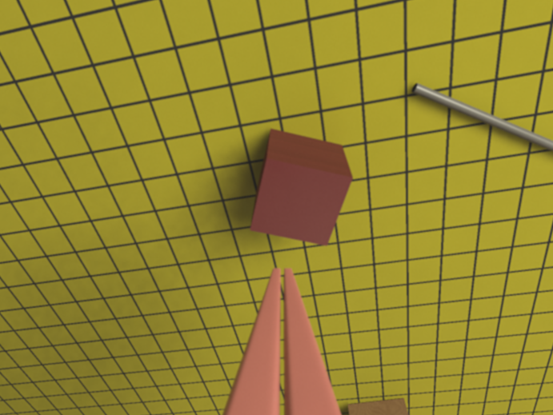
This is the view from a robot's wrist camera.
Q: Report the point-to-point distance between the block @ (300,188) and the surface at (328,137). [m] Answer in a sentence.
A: Measured point to point, the block @ (300,188) and the surface at (328,137) are 0.040 m apart.
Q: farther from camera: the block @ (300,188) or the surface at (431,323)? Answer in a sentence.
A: In this photo, of the block @ (300,188) and the surface at (431,323), the more distant one is the surface at (431,323).
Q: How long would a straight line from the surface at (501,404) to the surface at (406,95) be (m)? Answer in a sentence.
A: The straight-line distance between the surface at (501,404) and the surface at (406,95) is 0.269 m.
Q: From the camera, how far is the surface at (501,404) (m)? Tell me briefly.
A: The depth at the surface at (501,404) is 0.288 m.
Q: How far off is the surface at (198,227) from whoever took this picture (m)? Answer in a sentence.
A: Measured from the camera, the surface at (198,227) is 0.208 m away.
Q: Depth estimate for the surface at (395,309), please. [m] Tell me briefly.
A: The surface at (395,309) sits 0.237 m from the camera.
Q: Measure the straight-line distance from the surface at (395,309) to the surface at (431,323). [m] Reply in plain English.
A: Straight-line distance, the surface at (395,309) to the surface at (431,323): 0.029 m.
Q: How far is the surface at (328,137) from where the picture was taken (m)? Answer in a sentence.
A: From the viewpoint of this photo, the surface at (328,137) is 0.178 m away.
